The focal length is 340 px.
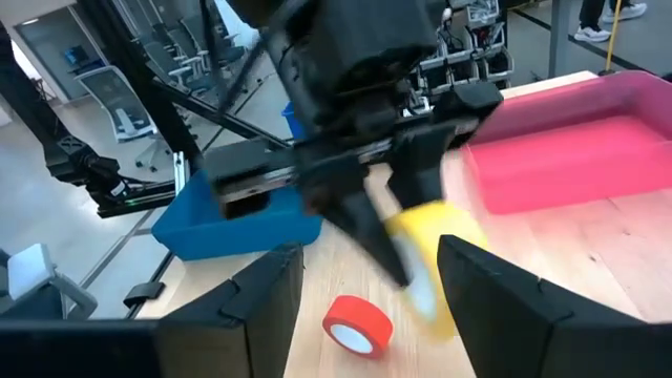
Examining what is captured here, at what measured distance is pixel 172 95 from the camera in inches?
21.78

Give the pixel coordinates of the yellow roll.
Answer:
(433, 257)

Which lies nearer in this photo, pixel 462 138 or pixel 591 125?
pixel 462 138

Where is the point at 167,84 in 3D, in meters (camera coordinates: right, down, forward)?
(-0.274, -0.173, 0.545)

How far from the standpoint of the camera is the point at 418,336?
0.32m

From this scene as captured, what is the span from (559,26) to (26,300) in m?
2.88

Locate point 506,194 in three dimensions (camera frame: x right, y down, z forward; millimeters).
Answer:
(195, 4, 392)

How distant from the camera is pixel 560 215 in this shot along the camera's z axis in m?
0.39

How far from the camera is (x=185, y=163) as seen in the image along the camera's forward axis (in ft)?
2.03

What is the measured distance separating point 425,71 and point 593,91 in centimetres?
173.5

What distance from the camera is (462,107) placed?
0.20 meters

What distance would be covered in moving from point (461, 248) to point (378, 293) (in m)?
0.30

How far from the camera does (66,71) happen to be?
3.85 m

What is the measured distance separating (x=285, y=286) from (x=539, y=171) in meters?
0.37

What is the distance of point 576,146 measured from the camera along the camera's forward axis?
1.553 feet

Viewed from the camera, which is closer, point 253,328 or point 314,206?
point 253,328

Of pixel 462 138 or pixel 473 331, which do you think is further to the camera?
pixel 462 138

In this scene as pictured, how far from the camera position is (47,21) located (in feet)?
11.84
